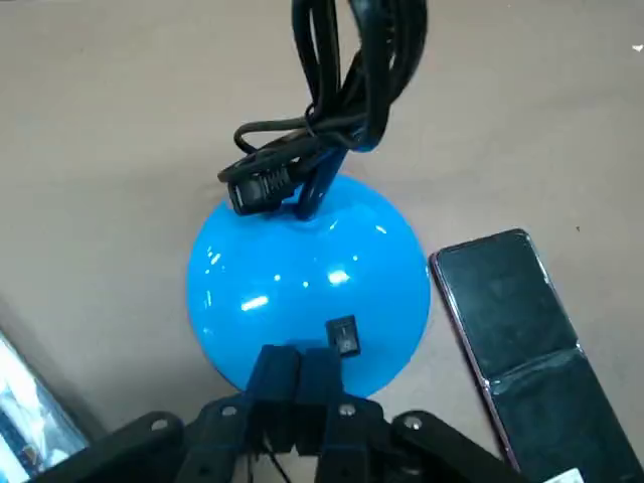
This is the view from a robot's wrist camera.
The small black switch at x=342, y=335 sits 0.187 m from the camera.
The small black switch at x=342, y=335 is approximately 0.015 m in width.
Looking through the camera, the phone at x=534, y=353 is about 0.233 m away.
